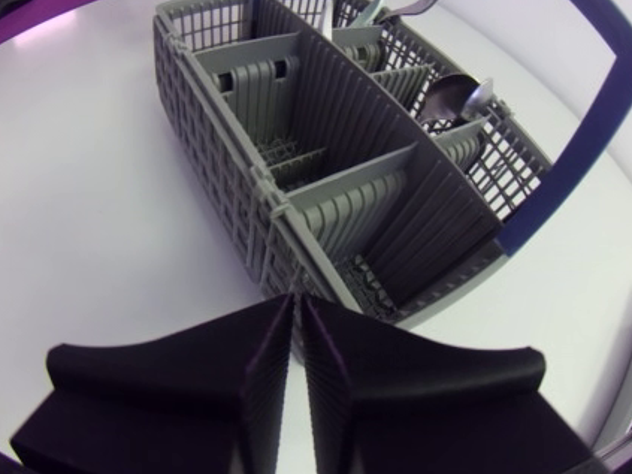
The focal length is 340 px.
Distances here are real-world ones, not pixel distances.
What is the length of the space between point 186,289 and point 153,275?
24 mm

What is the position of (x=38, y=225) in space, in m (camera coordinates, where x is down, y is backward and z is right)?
(-0.005, -0.196, -0.211)

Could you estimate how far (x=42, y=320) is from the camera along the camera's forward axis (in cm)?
16.7

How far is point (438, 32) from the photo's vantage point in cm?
46.9

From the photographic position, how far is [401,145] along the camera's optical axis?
176mm

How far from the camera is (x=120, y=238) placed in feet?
0.684

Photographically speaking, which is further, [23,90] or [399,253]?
[23,90]

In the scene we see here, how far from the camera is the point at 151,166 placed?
240 mm

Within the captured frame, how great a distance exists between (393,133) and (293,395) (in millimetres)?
160

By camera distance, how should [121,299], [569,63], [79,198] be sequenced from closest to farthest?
[121,299]
[79,198]
[569,63]

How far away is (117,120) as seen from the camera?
255 millimetres

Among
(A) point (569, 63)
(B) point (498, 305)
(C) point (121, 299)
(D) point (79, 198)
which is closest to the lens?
(C) point (121, 299)

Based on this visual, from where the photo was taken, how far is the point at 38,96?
251mm

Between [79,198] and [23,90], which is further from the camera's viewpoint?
[23,90]

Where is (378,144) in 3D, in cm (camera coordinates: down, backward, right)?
(-5.3, -18.9, 3.7)

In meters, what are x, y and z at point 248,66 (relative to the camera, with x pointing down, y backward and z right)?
(-0.110, -0.198, -0.043)

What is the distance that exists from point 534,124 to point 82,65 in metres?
0.590

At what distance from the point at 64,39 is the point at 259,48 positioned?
13.78 inches

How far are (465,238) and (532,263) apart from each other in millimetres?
167

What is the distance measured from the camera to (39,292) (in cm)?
17.5

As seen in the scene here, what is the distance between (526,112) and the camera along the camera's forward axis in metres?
0.403

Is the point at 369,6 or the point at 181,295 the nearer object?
the point at 181,295

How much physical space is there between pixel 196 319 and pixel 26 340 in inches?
4.99
